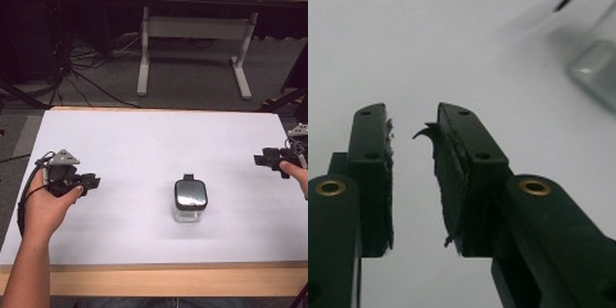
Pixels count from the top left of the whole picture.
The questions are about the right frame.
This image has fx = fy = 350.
Depth-wise, of pixel column 330, row 127 and pixel column 370, row 165, the nearer is pixel column 370, row 165.
The real-world distance between pixel column 330, row 127 and pixel column 513, row 2 is approximately 0.203 meters.
As far as I can tell, pixel column 506, row 197 is 0.077 meters from the camera.
In camera coordinates, pixel column 505, row 122 has a depth of 0.248 meters.
